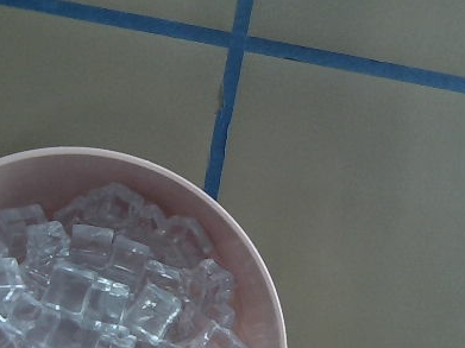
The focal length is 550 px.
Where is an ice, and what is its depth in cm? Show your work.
Pixel: (13, 220)
Opposite edges: (18, 206), (25, 252)
Size in pixels = √((25 - 18)² + (252 - 206)²) = 47 px
True size ≈ 2.6 cm
Distance = focal length × true size / size in pixels = 550 × 2.6 / 47 = 30.4 cm
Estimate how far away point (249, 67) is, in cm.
35.5
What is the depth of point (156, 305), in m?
0.30
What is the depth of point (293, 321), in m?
0.36
